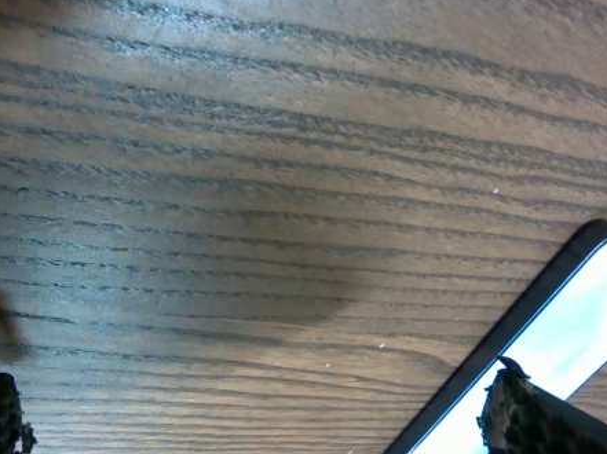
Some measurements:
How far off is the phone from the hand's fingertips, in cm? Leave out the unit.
14.3
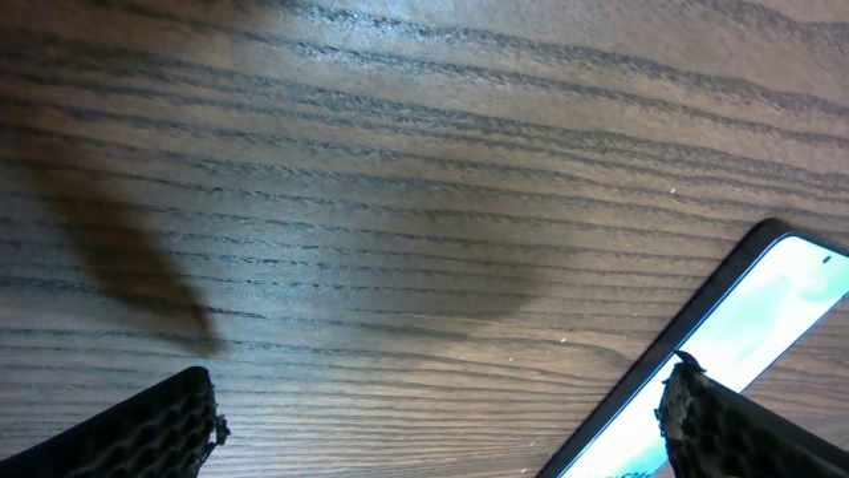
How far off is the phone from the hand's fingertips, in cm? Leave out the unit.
14.3
